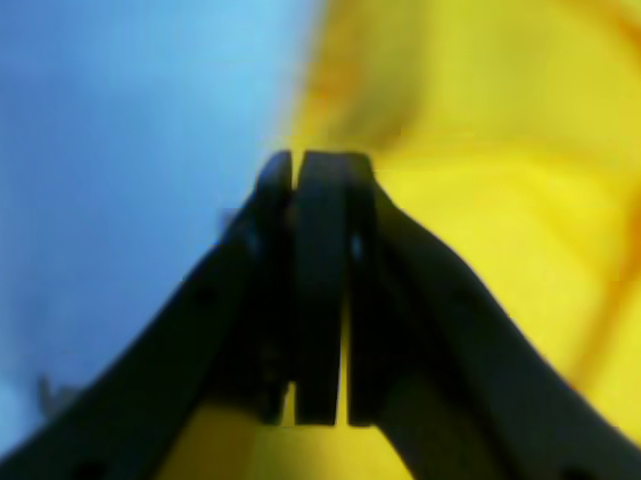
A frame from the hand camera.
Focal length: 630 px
[request] Is point (420, 334) nearer the camera than point (132, 33) is?
[1] No
[2] Yes
[reply] 2
[request] Tell me if point (137, 225) is beyond 15 cm from the camera.
[1] Yes
[2] No
[reply] 1
[request] camera to point (60, 132) distance pls
[1] 11.7 cm
[2] 23.0 cm
[reply] 2
[request] Does point (460, 292) sit beyond the 3.4 cm mark from the camera?
[1] No
[2] Yes
[reply] 2
[request] What's the distance from my viewpoint to point (16, 43)?
[1] 49.4 cm
[2] 23.3 cm
[reply] 2
